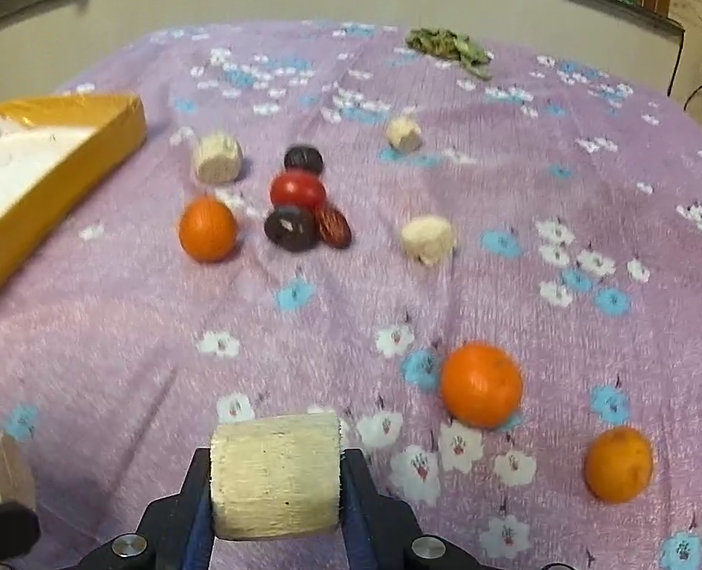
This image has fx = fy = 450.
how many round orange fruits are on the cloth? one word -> Three
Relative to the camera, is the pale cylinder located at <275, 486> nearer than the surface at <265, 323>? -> Yes
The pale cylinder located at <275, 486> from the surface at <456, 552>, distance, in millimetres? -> 43
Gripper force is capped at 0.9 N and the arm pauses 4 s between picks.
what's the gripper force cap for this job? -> 0.9 N
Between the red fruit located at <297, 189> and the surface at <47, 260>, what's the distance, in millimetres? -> 169
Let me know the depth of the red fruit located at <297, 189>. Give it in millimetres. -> 253
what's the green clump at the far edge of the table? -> It's a small bunch of leafy greens.
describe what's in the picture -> A gripper holds a pale, roughly cylindrical piece over a table with a purple flowered cloth, with orange fruits, small red and dark items, pale chunks, some greens and a yellow-sided box on it.
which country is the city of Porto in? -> Portugal
